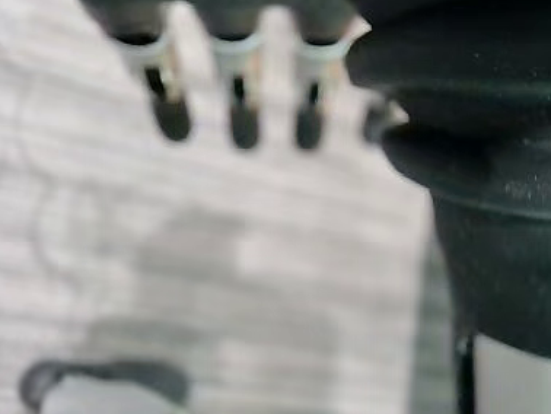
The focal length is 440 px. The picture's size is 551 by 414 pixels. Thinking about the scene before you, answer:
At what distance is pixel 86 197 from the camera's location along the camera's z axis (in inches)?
21.71

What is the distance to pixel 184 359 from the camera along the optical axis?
0.56 meters

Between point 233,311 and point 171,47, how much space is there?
472 mm

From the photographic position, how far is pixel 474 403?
0.08 metres

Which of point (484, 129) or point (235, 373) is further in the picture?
point (235, 373)

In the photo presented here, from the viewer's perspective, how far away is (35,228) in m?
0.52

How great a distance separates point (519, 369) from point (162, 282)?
53.3 centimetres

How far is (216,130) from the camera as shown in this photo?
0.64 m

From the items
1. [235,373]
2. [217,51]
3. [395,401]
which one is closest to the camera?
[217,51]

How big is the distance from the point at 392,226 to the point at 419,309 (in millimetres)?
139

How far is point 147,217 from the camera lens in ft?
1.89

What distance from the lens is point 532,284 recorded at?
66 millimetres

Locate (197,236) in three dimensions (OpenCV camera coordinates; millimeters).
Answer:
(-106, 41, 595)

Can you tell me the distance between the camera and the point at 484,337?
0.248 ft

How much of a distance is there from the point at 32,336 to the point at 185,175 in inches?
10.75

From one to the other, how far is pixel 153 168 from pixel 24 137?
15.9cm

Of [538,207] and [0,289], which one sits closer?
[538,207]

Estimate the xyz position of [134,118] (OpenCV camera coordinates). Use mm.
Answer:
(-189, -118, 595)

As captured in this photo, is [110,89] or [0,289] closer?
[0,289]

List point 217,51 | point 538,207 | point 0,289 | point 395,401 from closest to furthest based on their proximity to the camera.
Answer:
point 538,207, point 217,51, point 0,289, point 395,401

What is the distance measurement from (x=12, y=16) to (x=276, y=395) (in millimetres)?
601

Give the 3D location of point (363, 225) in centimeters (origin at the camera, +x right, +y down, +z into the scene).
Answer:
(13.9, 3.0, 69.9)

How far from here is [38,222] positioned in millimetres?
525
